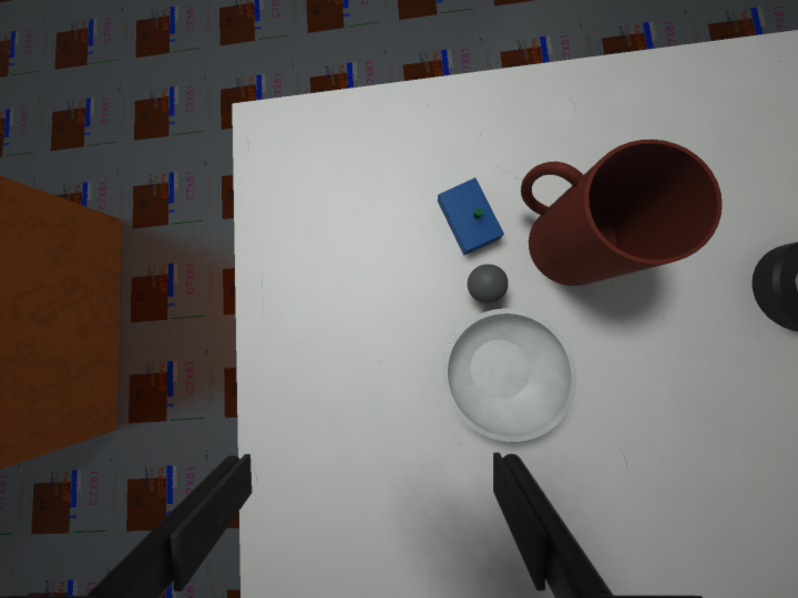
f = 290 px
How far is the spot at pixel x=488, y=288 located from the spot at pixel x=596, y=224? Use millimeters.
146
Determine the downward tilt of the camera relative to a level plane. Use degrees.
83
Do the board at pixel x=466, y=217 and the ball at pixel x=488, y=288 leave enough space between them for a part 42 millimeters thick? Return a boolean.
False
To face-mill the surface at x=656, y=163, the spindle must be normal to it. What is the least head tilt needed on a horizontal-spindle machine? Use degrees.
0
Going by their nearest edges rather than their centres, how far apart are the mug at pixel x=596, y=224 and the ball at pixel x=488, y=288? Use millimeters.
40
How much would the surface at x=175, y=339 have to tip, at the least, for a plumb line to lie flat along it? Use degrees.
90
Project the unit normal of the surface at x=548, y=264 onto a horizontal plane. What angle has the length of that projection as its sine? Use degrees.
90
